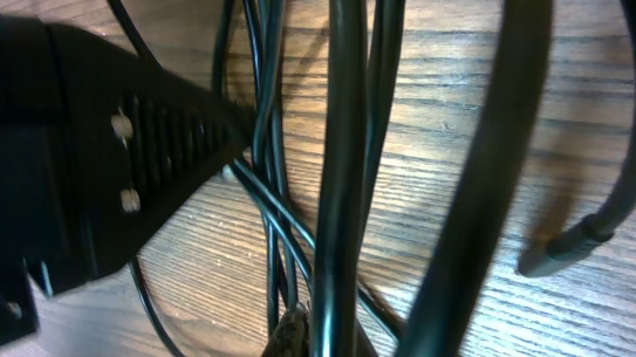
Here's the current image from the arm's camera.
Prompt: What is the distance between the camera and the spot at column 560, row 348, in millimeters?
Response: Roughly 124 mm from the viewpoint.

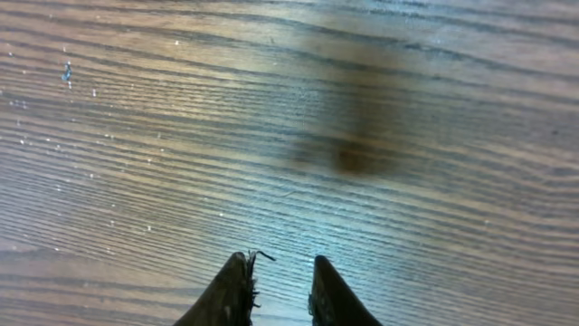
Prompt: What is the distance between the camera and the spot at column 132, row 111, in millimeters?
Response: Roughly 131 mm from the viewpoint.

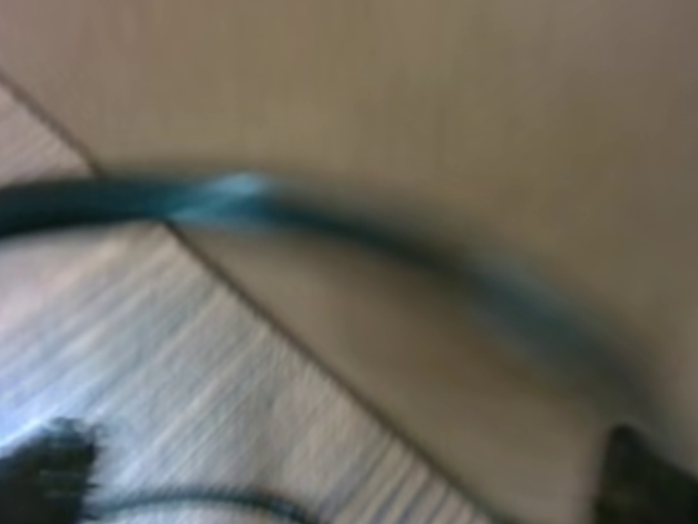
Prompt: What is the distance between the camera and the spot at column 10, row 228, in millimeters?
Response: Roughly 218 mm from the viewpoint.

